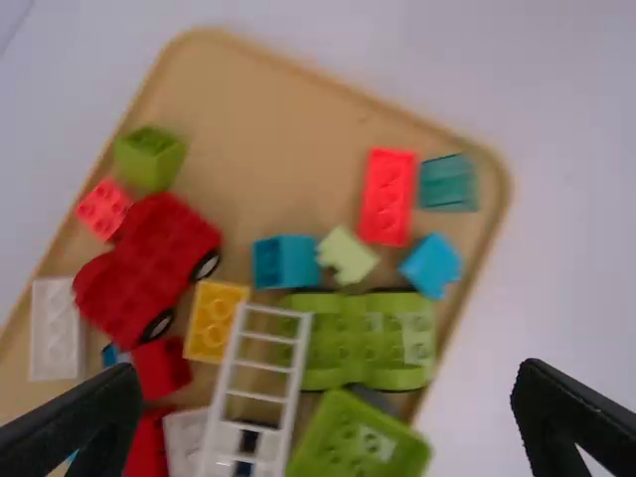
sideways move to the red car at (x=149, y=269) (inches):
4 left
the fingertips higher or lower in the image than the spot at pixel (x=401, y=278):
lower
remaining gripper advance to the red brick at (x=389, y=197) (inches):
7
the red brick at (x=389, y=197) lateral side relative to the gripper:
right
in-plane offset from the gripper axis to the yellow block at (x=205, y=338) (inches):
3 left; 3 down
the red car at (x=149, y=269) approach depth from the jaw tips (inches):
5
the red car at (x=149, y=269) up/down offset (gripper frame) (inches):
2 down
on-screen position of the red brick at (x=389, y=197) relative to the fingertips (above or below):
above
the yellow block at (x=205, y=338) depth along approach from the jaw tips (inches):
5
